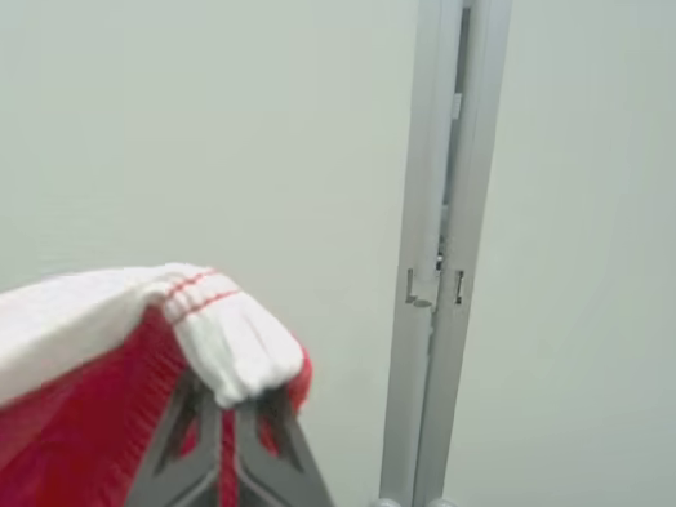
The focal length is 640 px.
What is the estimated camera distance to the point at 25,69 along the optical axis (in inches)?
27.68

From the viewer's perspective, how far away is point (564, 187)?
2.001 feet

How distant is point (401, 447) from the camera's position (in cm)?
67.3

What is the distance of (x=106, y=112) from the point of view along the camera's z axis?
27.02 inches

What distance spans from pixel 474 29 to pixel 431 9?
0.041m

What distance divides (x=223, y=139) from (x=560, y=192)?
0.318m

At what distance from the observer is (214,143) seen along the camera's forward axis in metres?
0.662

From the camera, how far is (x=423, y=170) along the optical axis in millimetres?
626

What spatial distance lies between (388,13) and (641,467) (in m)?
0.474

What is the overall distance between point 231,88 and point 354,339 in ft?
0.929

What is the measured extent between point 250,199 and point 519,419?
0.344 metres

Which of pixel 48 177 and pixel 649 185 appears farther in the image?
pixel 48 177

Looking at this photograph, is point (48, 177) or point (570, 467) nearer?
point (570, 467)

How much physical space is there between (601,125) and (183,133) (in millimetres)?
386

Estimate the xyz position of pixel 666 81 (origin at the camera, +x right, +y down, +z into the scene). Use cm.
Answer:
(25.7, -13.5, 58.2)

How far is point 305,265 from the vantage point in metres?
0.660

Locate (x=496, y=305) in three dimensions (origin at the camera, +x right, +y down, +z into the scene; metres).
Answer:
(0.145, 0.051, 0.639)

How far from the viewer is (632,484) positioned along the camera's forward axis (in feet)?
2.079

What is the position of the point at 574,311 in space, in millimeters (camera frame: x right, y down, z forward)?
(210, 55, 624)

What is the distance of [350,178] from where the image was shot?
636 millimetres
